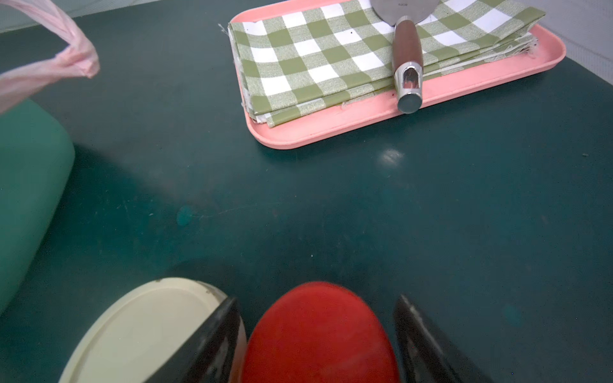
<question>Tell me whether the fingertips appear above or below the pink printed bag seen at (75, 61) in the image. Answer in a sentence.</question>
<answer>The fingertips appear below the pink printed bag seen at (75, 61) in the image.</answer>
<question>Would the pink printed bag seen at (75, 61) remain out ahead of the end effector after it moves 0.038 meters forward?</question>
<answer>yep</answer>
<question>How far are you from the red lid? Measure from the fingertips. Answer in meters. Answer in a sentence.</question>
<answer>Measured at the fingertips, my distance to the red lid is 0.016 meters.</answer>
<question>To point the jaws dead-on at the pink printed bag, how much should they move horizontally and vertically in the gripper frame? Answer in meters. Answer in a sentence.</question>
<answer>You point straight at the pink printed bag after moving 0.116 meters left and 0.092 meters up.</answer>
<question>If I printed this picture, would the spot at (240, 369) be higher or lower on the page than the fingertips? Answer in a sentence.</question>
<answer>The spot at (240, 369) is lower in the picture.</answer>
